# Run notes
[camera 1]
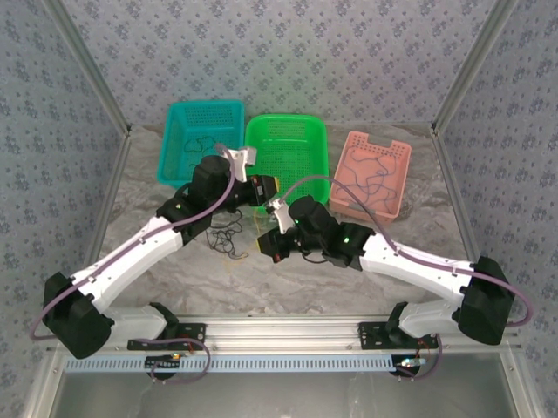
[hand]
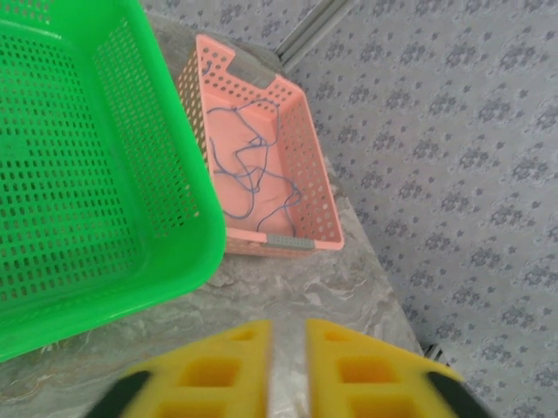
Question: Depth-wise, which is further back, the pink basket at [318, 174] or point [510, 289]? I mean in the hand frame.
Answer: point [510, 289]

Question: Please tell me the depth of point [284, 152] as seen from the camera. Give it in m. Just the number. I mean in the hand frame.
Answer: 0.587

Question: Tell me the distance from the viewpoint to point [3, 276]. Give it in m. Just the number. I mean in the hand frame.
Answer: 0.272

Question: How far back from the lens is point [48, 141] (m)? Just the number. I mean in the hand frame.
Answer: 0.340

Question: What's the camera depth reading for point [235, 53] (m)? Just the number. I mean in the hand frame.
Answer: 0.491

